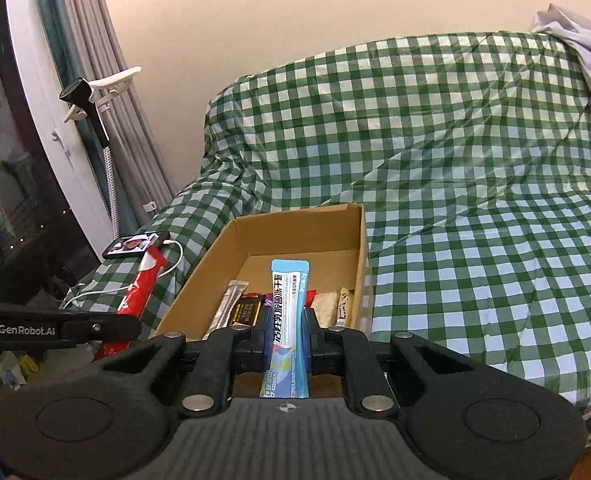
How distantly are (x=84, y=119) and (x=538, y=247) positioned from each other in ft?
4.601

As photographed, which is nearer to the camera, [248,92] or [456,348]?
[456,348]

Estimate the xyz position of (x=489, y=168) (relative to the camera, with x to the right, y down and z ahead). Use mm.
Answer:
(498, -184, 655)

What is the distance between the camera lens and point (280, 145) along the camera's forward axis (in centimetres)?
84.8

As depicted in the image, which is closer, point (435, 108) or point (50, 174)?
point (435, 108)

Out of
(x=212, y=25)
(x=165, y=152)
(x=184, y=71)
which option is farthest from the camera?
(x=165, y=152)

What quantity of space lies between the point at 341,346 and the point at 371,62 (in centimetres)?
81.9

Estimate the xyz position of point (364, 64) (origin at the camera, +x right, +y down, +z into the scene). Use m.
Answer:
(0.188, -0.473, 0.711)

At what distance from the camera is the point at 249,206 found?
845 mm

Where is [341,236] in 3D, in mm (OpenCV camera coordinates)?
(92, -6, 610)

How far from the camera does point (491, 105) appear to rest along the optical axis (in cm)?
62.0

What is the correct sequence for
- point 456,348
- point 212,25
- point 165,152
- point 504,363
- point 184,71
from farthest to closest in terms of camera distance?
point 165,152 → point 184,71 → point 212,25 → point 456,348 → point 504,363

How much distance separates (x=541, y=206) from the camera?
564 millimetres

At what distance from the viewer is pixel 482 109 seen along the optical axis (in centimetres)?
63.1

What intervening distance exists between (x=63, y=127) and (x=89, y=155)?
220 millimetres

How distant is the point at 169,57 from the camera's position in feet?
3.123

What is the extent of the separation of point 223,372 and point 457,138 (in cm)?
78.9

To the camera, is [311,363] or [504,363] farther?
[504,363]

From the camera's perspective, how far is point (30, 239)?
3.865 ft

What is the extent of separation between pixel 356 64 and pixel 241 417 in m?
0.855

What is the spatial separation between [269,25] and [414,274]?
0.886 meters

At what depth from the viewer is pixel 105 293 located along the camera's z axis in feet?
1.490

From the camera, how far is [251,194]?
85.6cm
